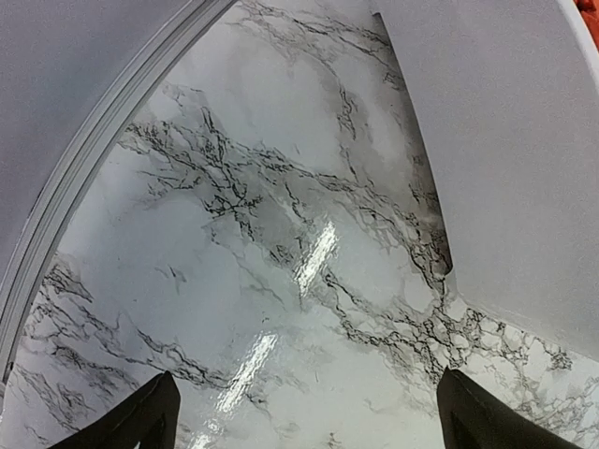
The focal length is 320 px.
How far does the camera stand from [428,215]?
238mm

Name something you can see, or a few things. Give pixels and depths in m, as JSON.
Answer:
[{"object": "white tub", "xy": [524, 140], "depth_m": 0.124}]

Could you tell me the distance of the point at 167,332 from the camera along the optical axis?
19.2 centimetres

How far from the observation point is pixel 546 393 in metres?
0.27

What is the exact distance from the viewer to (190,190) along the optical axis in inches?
7.85

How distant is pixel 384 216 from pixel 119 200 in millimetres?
189

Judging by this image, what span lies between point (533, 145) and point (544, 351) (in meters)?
0.29

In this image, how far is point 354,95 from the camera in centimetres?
22.8

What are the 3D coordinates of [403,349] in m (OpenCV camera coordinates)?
(0.077, 0.093, 0.229)

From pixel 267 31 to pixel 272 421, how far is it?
29.9 centimetres

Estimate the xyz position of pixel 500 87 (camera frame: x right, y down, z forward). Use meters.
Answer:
(0.098, -0.072, 0.127)

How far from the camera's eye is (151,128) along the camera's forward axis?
7.66 inches

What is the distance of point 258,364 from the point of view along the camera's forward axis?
8.04 inches

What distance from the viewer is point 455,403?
7.9 cm

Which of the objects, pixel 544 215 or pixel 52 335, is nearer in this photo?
pixel 544 215

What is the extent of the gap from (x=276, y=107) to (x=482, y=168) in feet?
0.47

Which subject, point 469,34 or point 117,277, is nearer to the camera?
point 469,34

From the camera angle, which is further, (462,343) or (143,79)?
(462,343)
